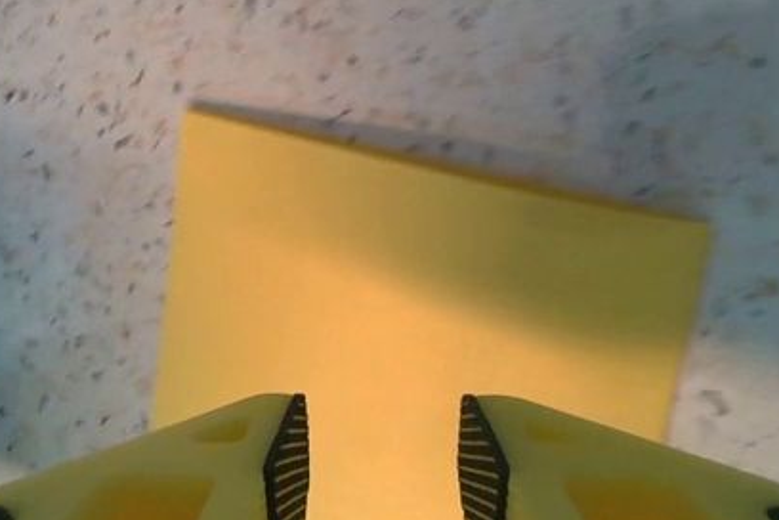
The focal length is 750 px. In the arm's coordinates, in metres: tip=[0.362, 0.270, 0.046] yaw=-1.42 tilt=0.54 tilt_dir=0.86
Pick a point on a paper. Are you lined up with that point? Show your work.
Paper: at (428, 281)
Where the gripper would land: (462, 342)
Gap right in the picture ≈ -0.007 m
Gap up in the picture ≈ 0.010 m
Picture right, in the arm's axes = (cos(yaw), sin(yaw)) = (cos(-1.42), sin(-1.42)) = (0.150, -0.989)
Picture up, in the arm's axes = (-sin(yaw), cos(yaw)) = (0.989, 0.150)
Move = gap right × picture right + gap up × picture up = -0.007 × (0.150, -0.989) + 0.010 × (0.989, 0.150) = (0.009, 0.008) m
Target = tip + move = (0.362, 0.270) + (0.009, 0.008) = (0.371, 0.278) m
Distance to move = √(0.009² + 0.008²) = 0.012 m
Lined up (within 0.02 m)? 0.012 < 0.02, so yes
